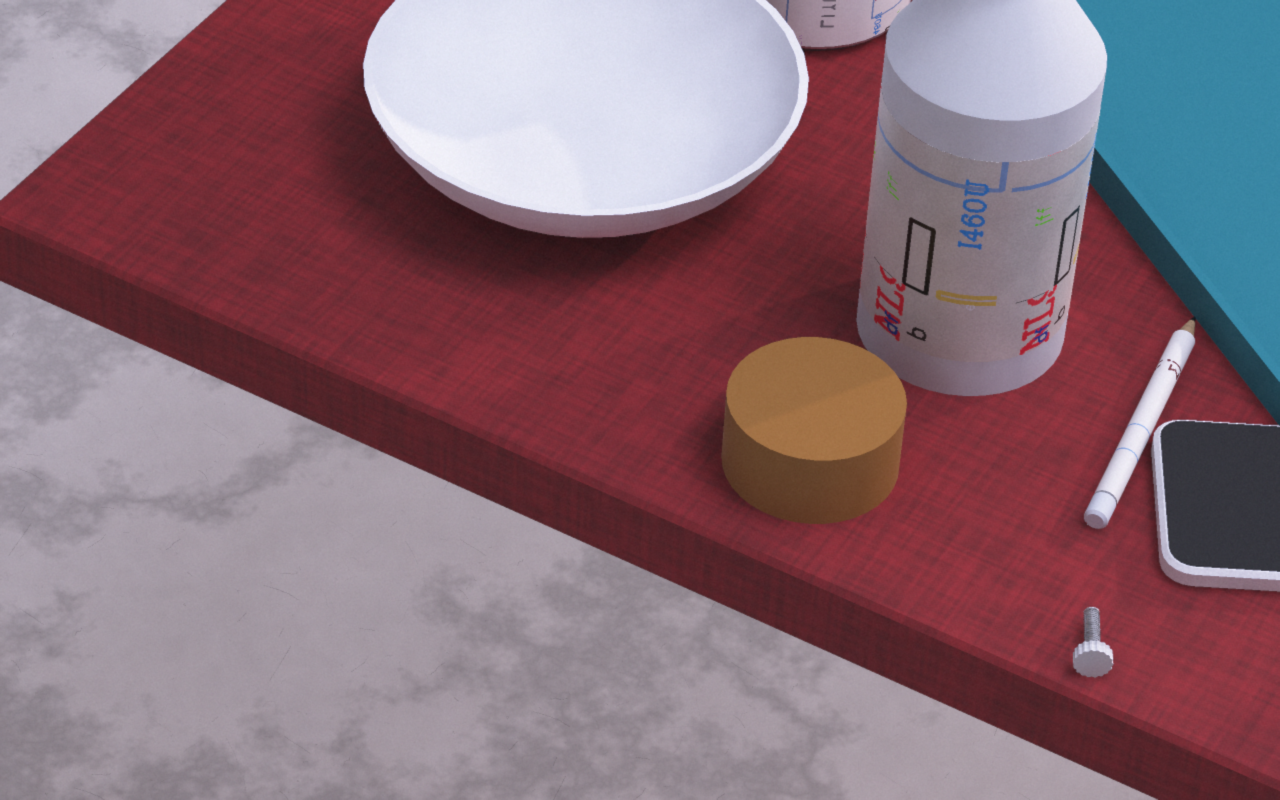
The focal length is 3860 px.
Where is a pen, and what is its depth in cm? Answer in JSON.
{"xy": [1140, 427], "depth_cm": 123.3}
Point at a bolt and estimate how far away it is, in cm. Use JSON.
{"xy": [1092, 648], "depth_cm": 115.5}
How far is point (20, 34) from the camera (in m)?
2.389
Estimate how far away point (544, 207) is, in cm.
125.5
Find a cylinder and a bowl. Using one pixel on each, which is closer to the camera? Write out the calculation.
Cylinder: at (813, 430), depth ≈ 119.7 cm
Bowl: at (586, 105), depth ≈ 134.7 cm
Compare the depths: 119.7 < 134.7
Closer to the camera: cylinder
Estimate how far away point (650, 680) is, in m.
2.015
